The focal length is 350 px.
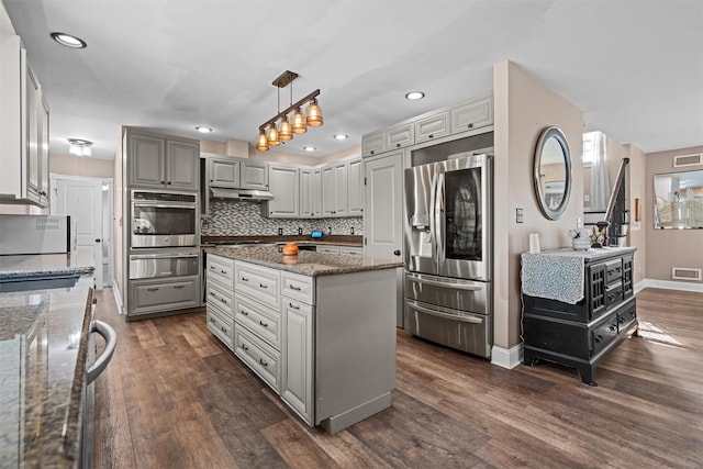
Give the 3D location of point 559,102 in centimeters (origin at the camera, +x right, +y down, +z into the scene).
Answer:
(209, -132, 353)

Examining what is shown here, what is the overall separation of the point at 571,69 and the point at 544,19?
36.4 inches

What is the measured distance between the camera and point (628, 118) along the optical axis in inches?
171

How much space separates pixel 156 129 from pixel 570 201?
203 inches

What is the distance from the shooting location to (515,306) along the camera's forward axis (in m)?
2.91

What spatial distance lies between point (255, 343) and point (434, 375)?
53.6 inches

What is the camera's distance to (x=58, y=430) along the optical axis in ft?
1.31

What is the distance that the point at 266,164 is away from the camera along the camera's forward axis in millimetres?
5590

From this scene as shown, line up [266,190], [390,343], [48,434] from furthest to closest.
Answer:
[266,190]
[390,343]
[48,434]

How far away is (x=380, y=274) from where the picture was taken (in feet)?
7.13

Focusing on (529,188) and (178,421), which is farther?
(529,188)

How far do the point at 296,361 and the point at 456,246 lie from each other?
177 centimetres

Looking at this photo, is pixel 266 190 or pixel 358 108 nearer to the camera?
pixel 358 108

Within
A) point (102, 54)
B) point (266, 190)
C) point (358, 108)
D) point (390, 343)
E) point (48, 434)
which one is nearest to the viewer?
point (48, 434)

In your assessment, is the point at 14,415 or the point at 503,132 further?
the point at 503,132

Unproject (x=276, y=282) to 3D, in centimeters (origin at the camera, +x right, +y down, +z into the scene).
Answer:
(-47, 30, 221)

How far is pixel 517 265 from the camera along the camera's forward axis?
9.60ft

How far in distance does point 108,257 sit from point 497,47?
7.47m

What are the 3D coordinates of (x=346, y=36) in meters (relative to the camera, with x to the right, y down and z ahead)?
(-0.04, -1.43, 2.53)

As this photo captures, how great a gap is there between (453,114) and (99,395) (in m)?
3.48

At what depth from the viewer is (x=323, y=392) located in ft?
6.25

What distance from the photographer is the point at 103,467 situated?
164 centimetres

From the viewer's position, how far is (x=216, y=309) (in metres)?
3.32
